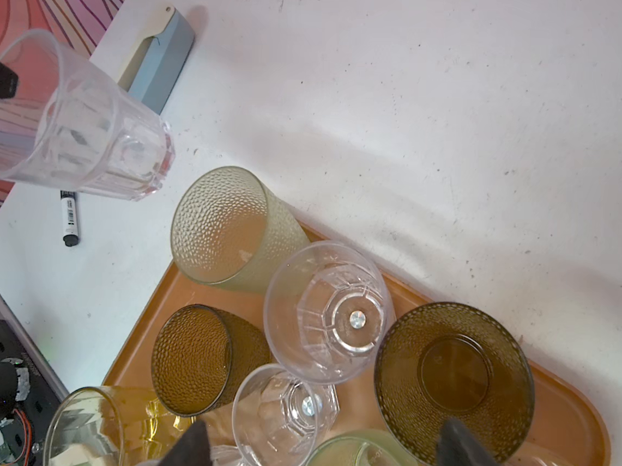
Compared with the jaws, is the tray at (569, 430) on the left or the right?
Right
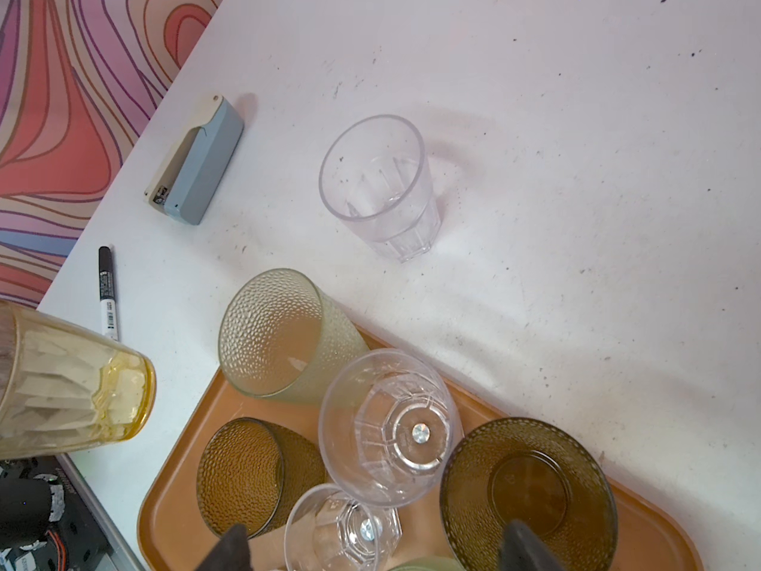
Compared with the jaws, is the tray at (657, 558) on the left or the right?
Right
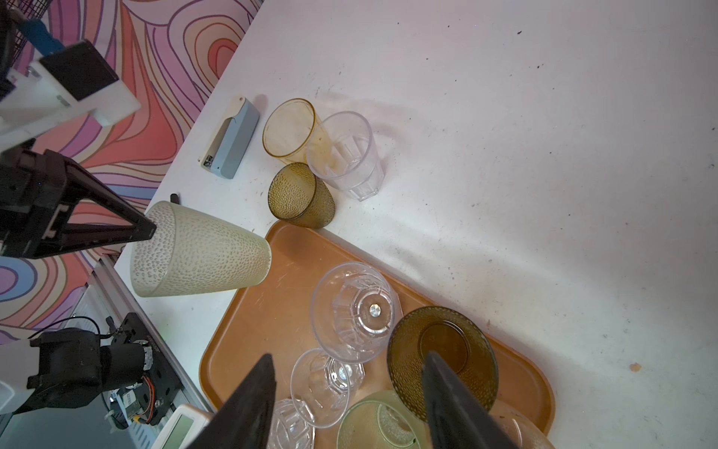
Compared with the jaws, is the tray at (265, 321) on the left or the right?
Left
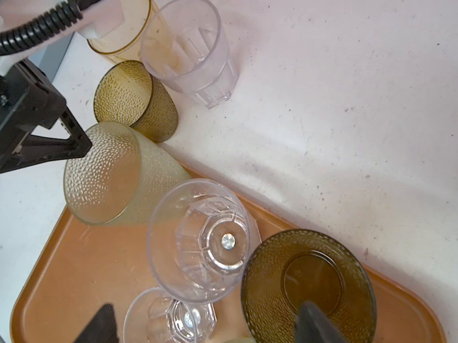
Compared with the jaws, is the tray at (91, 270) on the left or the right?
Left
